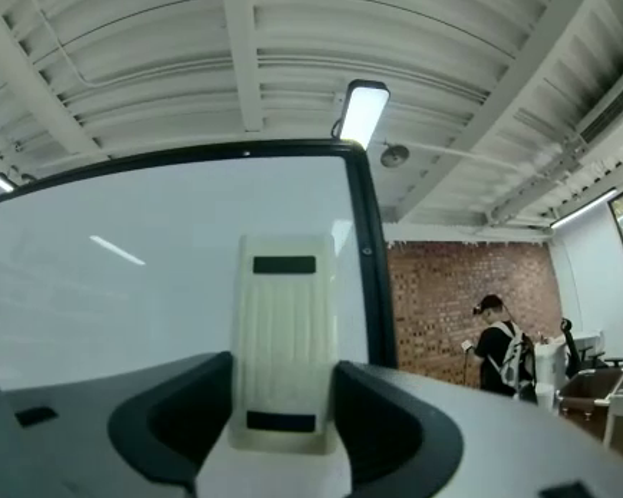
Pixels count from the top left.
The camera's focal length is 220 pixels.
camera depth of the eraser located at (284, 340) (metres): 0.098
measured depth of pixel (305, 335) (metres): 0.099
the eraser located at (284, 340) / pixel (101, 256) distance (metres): 0.177
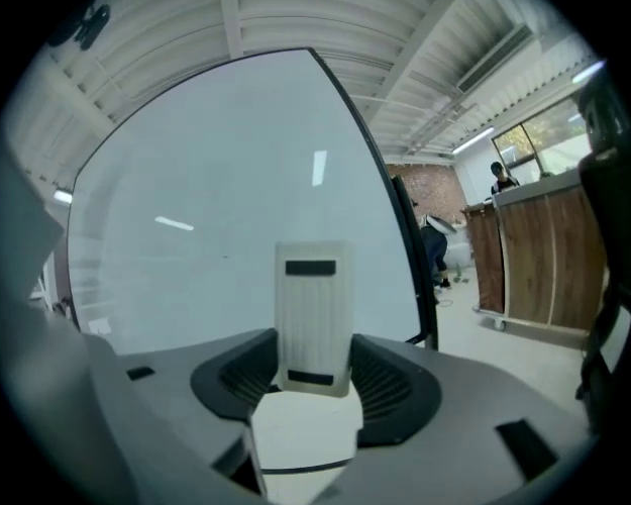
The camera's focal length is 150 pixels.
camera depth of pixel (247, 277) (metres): 0.233
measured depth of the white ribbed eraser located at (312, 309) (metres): 0.097
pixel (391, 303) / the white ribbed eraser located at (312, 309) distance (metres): 0.215
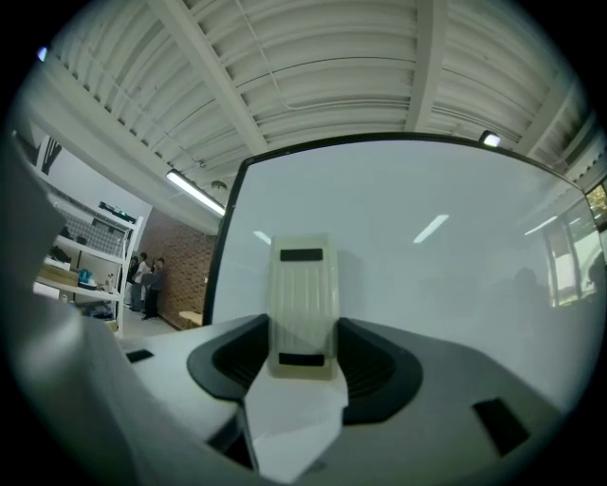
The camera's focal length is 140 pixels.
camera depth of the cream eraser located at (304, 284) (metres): 0.103
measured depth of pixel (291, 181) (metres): 0.198
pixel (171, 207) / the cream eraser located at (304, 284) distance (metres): 3.325
